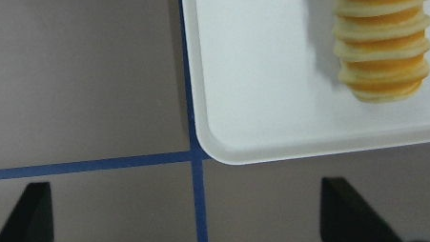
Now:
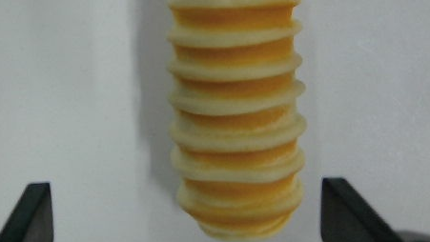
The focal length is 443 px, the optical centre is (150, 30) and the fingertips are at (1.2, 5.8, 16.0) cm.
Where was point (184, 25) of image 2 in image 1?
out of view
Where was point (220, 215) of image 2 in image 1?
[376, 83]
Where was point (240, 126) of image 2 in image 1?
[389, 22]
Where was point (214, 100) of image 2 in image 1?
[371, 6]
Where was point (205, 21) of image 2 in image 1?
out of view
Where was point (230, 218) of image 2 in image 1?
[383, 84]
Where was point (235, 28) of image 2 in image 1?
out of view
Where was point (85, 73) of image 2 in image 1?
[270, 1]
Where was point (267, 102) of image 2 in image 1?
[407, 4]
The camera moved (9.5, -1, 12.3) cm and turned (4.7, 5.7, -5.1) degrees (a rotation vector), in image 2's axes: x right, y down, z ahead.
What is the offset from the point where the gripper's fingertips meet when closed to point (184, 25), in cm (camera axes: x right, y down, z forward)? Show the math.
In image 1: out of view, so can't triangulate
Depth ≈ 20.6 cm
Right of the camera = (x − centre x) × depth / focal length = (184 − 150) × 20.6 / 443 = 1.6 cm
Down from the camera = (y − centre y) × depth / focal length = (25 − 30) × 20.6 / 443 = -0.2 cm
Offset = (right, down, depth) − fingertips = (1.6, -0.2, 20.6) − (1.2, 5.8, 16.0) = (0.4, -6.0, 4.6) cm
Between the fingers? no
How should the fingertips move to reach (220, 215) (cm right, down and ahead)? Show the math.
In image 1: (376, 83)
Lens distortion: small
With the camera's turn undone = (376, 83) rotated by (-4.7, -5.7, 5.1) degrees = (319, 135)
Parallax in x = 319 − 220 = 99 px
Pixels from centre = 319 − 150 = 169 px
Depth = (focal length × move right − pixels from centre × move ahead) / parallax = (443 × 9.5 − 169 × 12.3) / 99 = (4208.5 − 2078.7) / 99 = 2129.8 / 99 = 21.5 cm
Right of the camera = (x − centre x) × depth / focal length = (220 − 150) × 21.5 / 443 = 3.4 cm
Down from the camera = (y − centre y) × depth / focal length = (215 − 30) × 21.5 / 443 = 9.0 cm
Offset = (right, down, depth) − fingertips = (3.4, 9.0, 21.5) − (1.2, 5.8, 16.0) = (2.2, 3.2, 5.5) cm
Between the fingers? no
